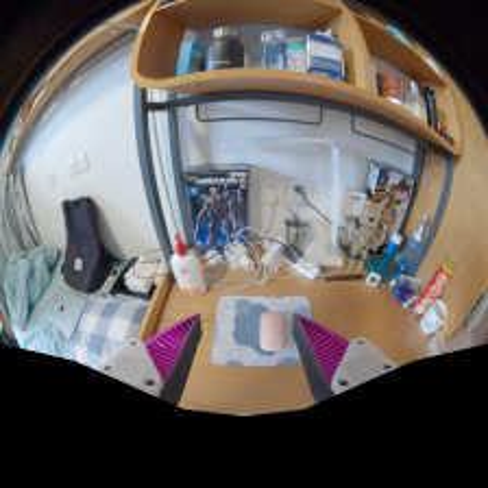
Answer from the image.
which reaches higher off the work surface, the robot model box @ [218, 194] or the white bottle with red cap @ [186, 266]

The robot model box.

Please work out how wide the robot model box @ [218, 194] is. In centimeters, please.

19.7 centimeters.

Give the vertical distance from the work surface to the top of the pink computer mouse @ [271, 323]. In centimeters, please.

4.6 centimeters.

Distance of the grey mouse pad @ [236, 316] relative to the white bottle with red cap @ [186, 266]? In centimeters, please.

21.3 centimeters.

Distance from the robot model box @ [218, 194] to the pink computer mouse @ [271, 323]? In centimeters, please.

43.8 centimeters.

